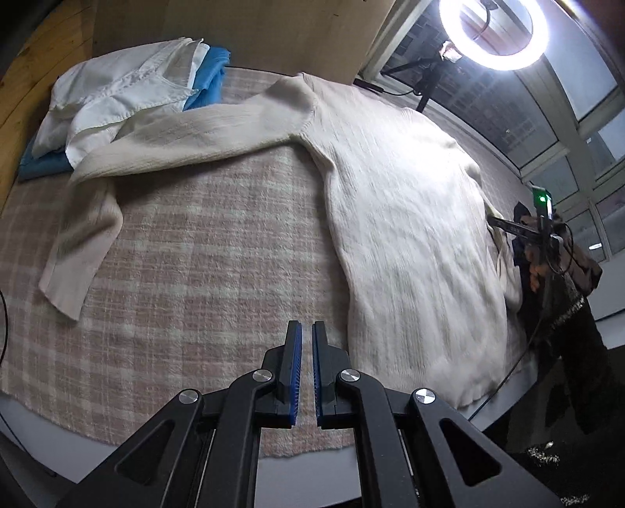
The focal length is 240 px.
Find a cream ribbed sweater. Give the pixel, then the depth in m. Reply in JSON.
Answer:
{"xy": [398, 218], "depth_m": 0.269}

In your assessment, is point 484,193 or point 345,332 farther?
point 484,193

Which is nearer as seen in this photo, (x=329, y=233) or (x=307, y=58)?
(x=329, y=233)

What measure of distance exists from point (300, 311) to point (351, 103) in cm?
32.7

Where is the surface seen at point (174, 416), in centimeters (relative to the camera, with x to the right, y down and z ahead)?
(-3.9, 4.5, 5.1)

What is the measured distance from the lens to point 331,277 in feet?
0.721

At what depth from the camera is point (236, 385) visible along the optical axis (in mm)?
68

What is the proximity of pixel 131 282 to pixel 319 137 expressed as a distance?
257 mm

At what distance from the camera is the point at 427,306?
24.2 centimetres

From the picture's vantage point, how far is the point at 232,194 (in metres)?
0.212

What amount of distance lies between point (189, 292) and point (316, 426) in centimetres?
15.4

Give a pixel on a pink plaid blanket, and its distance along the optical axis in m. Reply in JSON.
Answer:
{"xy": [187, 296], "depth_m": 0.172}

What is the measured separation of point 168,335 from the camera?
0.514 ft

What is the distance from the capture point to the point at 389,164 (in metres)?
0.299

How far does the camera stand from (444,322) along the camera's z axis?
244mm

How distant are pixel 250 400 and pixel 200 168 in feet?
0.712

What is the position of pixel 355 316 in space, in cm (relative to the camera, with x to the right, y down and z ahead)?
(4.1, 5.1, 20.9)

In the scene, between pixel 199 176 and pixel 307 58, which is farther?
pixel 307 58

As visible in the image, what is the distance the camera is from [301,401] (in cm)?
17.5

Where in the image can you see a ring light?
(494, 33)
